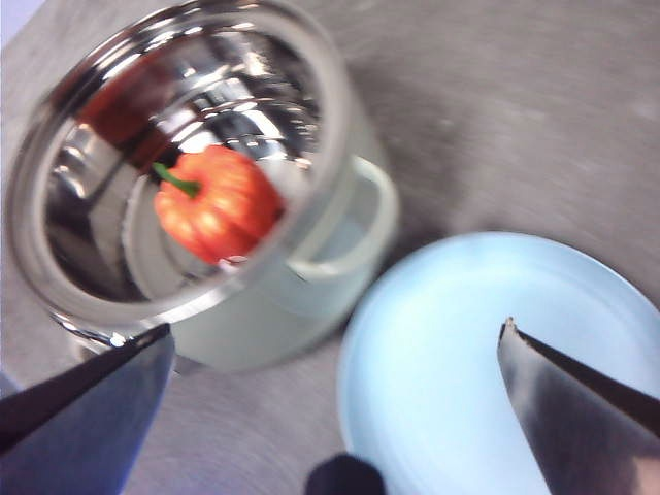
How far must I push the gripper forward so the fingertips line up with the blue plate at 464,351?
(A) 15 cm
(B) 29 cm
A
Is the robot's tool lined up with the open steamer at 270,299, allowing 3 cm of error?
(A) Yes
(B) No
B
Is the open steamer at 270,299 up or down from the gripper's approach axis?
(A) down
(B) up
A
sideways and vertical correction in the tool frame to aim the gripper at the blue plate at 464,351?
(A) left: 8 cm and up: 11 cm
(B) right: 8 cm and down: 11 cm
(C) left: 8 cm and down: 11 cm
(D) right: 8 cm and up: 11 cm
B
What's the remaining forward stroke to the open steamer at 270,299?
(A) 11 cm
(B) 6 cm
A
